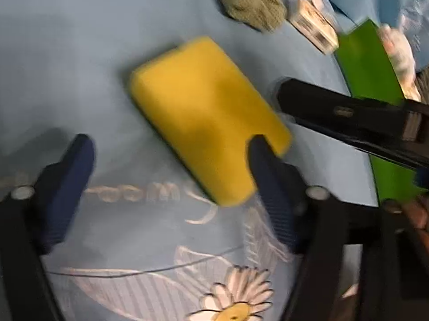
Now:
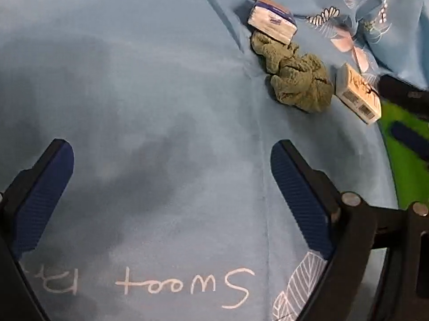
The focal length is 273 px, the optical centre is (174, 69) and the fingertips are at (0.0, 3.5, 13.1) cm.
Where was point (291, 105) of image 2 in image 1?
[243, 21]
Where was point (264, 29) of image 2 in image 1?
out of view
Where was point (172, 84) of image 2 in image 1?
out of view
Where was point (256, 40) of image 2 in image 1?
out of view
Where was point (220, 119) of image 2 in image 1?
[171, 31]
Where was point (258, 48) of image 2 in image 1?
out of view
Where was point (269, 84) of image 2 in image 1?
[220, 2]
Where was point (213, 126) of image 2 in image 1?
[164, 33]
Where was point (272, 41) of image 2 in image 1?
out of view
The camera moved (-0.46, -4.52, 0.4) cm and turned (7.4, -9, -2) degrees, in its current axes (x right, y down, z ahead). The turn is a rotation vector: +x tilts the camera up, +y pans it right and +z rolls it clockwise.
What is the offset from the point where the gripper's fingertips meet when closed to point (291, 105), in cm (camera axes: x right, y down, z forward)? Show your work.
Same point in image 1: (243, 21)
Lens distortion: too large to triangulate
Depth by eye ≈ 24.6 cm
Right of the camera ≈ 11.4 cm
Down from the camera ≈ 3.4 cm
Offset = (right, down, depth) − fingertips = (11.4, 3.4, 24.6) − (0.0, 3.5, 13.1) = (11.4, -0.1, 11.5) cm
Would the fingertips close on that exact spot? no
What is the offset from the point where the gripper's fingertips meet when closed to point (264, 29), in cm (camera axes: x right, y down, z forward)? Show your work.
Same point in image 1: out of view, so can't triangulate
Depth by eye ≈ 27.9 cm
Right of the camera ≈ 9.6 cm
Down from the camera ≈ -4.4 cm
Offset = (right, down, depth) − fingertips = (9.6, -4.4, 27.9) − (0.0, 3.5, 13.1) = (9.6, -7.9, 14.8) cm
Would the fingertips close on that exact spot? no
